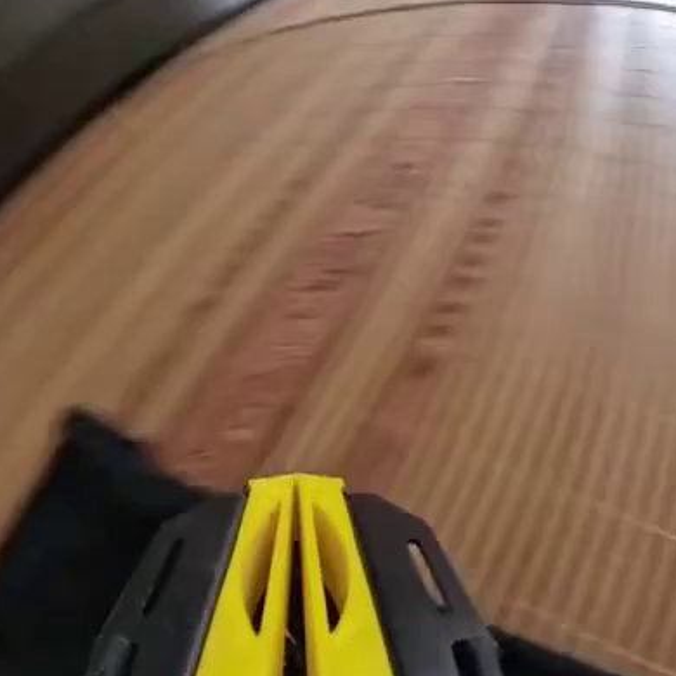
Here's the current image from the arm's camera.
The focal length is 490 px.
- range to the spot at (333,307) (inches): 14.1
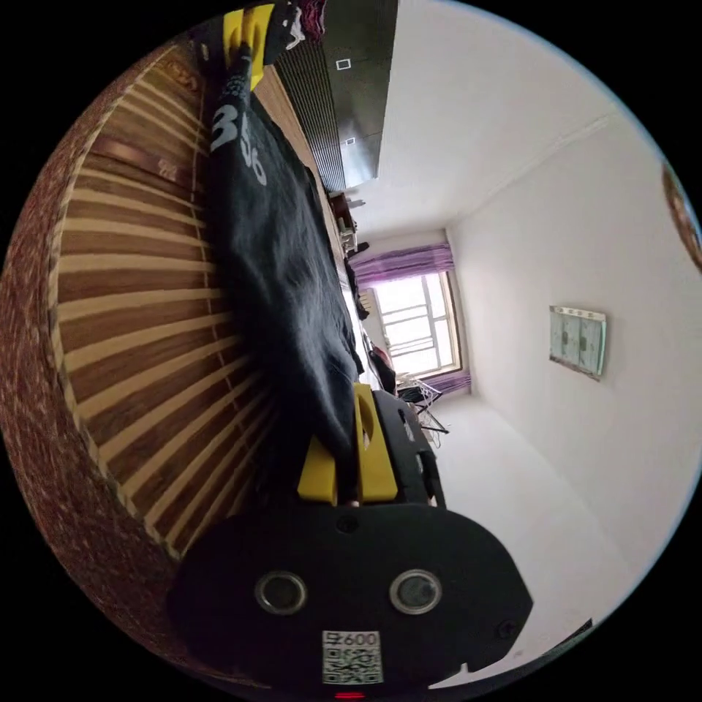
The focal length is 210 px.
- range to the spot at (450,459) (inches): 120.1
